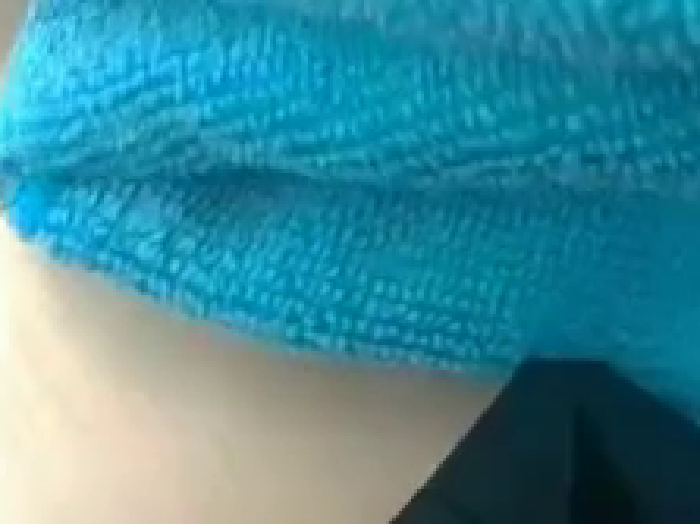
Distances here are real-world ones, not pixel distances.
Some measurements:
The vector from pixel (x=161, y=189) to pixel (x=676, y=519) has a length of 2.6 in.
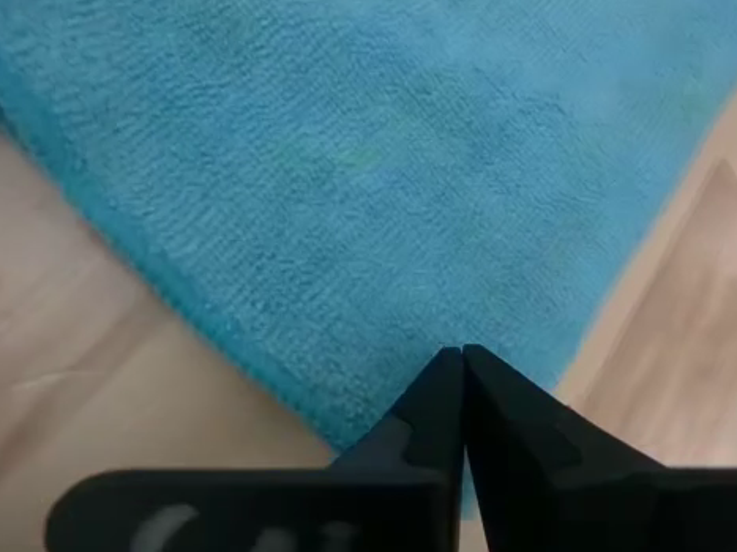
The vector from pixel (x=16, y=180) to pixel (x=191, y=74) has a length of 1.5 in.
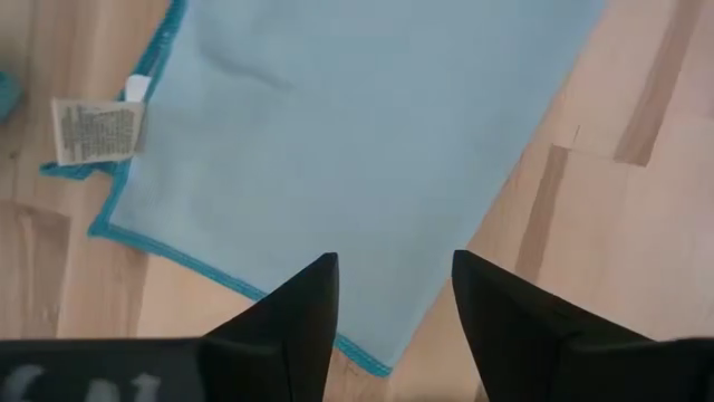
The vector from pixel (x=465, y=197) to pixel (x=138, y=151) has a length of 6.3 in.
